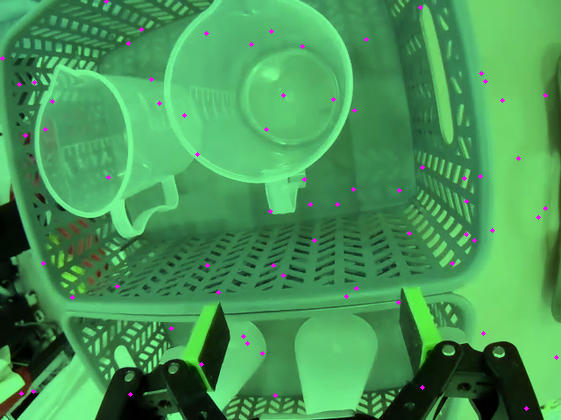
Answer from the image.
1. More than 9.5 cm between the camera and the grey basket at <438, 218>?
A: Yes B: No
A: Yes
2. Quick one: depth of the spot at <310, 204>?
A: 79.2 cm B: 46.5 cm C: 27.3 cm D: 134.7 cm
C: 27.3 cm
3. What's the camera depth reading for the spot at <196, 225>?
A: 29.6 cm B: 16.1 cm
A: 29.6 cm
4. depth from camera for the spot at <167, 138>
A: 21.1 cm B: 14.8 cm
A: 21.1 cm
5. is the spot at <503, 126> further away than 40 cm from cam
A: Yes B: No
B: No
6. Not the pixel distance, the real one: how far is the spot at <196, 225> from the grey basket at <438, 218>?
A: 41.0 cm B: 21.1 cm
B: 21.1 cm
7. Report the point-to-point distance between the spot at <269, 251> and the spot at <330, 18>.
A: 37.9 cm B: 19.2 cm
B: 19.2 cm
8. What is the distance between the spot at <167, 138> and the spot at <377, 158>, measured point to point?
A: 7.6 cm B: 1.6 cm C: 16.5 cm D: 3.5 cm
C: 16.5 cm
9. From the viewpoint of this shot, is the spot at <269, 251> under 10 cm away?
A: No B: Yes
A: No
